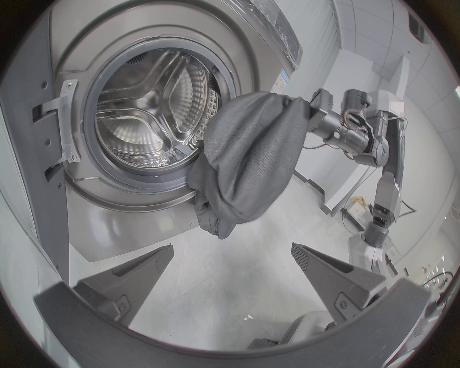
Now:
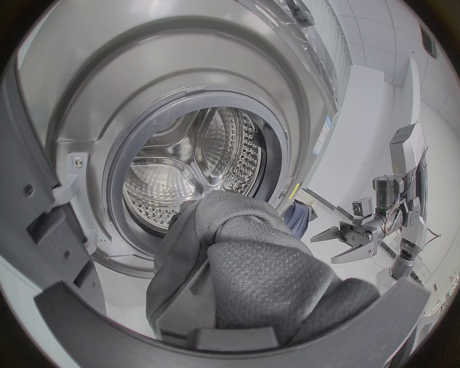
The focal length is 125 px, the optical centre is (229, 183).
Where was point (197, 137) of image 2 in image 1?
[164, 91]
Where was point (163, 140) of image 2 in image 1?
[133, 93]
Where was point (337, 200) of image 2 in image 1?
[309, 174]
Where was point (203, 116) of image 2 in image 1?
[170, 72]
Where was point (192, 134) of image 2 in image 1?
[160, 89]
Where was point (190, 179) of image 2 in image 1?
[157, 132]
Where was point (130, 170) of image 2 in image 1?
[102, 125]
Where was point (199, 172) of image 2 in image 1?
[167, 126]
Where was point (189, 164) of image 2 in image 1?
[156, 117]
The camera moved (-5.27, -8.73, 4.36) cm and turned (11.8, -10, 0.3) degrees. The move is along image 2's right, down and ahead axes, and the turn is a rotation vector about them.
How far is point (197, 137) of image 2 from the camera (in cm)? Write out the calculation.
In image 1: (164, 91)
Lens distortion: too large to triangulate
Depth ≈ 39.5 cm
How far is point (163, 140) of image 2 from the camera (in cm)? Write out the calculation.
In image 1: (133, 93)
Lens distortion: too large to triangulate
Depth ≈ 34.6 cm
